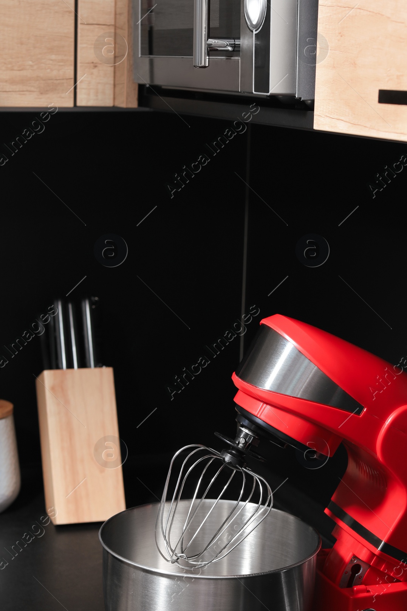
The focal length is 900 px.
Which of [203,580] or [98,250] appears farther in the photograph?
[98,250]

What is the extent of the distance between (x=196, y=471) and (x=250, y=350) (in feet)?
2.73

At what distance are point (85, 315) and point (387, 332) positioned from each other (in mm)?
578

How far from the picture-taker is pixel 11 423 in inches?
60.9

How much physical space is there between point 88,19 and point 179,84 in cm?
26

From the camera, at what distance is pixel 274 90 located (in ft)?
2.83

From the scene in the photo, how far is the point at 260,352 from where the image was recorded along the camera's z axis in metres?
0.92

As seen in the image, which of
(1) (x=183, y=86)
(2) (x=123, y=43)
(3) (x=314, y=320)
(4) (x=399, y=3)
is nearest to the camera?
(4) (x=399, y=3)

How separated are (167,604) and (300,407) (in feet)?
0.75

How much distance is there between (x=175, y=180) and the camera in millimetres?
1756

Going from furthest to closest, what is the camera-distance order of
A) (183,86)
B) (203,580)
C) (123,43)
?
(123,43)
(183,86)
(203,580)

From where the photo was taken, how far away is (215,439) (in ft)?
6.05

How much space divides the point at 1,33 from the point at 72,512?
780 mm

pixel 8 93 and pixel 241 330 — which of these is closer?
pixel 8 93

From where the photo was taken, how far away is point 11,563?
1.38m

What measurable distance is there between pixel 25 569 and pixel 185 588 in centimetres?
60

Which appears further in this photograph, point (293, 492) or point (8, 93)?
point (293, 492)

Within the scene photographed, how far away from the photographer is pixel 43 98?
128 centimetres

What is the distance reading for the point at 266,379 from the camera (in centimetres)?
90

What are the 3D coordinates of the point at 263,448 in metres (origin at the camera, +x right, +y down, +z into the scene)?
(0.12, 0.28, 1.75)

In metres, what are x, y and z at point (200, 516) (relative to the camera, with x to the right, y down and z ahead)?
(0.00, 0.25, 1.07)

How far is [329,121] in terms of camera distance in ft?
2.65

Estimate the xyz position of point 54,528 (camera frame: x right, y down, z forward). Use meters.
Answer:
(-0.25, 0.38, 1.53)
